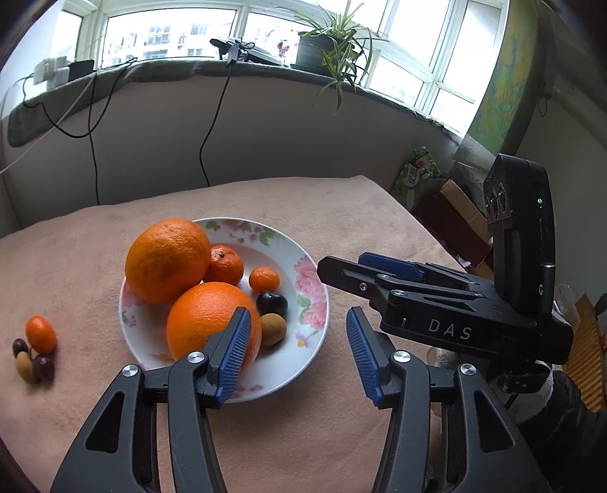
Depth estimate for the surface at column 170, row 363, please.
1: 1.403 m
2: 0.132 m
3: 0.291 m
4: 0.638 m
2

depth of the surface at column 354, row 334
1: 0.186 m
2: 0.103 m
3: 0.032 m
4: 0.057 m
2

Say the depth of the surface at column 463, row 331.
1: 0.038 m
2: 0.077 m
2

